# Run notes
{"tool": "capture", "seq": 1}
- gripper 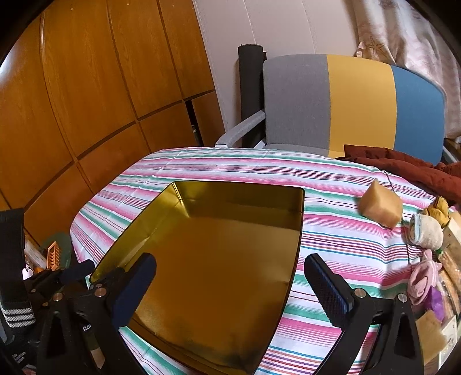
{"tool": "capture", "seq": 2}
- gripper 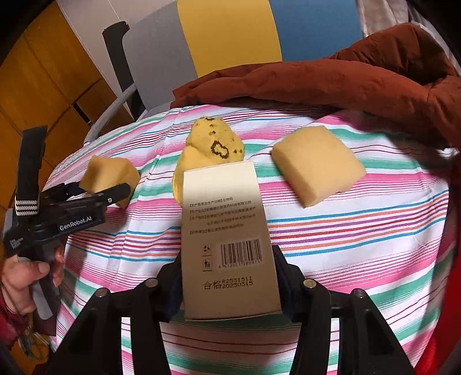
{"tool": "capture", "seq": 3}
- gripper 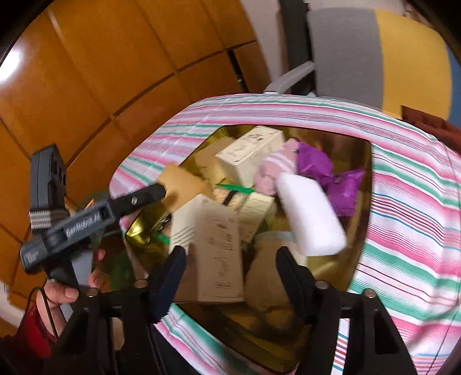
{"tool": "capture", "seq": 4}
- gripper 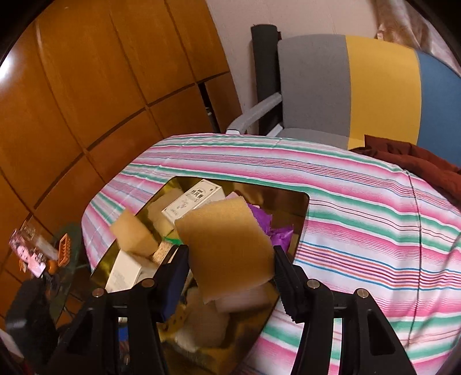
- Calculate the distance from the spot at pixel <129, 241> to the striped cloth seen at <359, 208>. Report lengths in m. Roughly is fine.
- About 0.35 m.
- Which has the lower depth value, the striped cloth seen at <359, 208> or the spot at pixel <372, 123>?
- The striped cloth seen at <359, 208>.
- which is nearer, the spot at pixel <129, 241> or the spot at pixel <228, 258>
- The spot at pixel <228, 258>.
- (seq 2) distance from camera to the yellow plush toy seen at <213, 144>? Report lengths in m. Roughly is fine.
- About 0.12 m.
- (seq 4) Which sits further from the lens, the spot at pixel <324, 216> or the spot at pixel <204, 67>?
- The spot at pixel <204, 67>.
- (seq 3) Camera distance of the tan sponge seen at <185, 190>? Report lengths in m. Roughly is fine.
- About 0.21 m.
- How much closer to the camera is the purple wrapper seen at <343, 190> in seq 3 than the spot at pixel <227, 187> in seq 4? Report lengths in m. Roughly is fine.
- 0.13 m.
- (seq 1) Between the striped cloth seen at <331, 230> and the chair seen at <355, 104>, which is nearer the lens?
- The striped cloth.
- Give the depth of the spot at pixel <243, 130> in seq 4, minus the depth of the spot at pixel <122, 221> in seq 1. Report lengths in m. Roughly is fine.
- 0.25 m.
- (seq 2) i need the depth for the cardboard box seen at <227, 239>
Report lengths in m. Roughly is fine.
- About 0.09 m.
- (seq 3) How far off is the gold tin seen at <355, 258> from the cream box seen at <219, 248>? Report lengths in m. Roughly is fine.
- About 0.12 m.
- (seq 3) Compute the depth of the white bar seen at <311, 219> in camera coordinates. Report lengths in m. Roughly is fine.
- About 0.14 m.
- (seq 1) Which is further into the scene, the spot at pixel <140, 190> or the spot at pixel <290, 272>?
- The spot at pixel <140, 190>.
